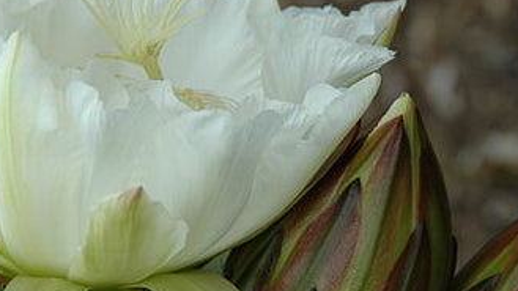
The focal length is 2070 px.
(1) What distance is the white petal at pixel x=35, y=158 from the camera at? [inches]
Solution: 24.8 inches.
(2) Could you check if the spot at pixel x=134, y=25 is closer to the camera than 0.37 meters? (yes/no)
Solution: no
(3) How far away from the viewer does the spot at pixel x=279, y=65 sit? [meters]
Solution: That's 0.677 meters.
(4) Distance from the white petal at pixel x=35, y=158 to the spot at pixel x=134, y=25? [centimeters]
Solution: About 7.5 centimeters, straight-line.
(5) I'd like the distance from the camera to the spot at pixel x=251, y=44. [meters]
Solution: The spot at pixel x=251, y=44 sits about 0.687 meters away.
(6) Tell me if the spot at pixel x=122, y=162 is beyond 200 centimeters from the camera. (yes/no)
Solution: no
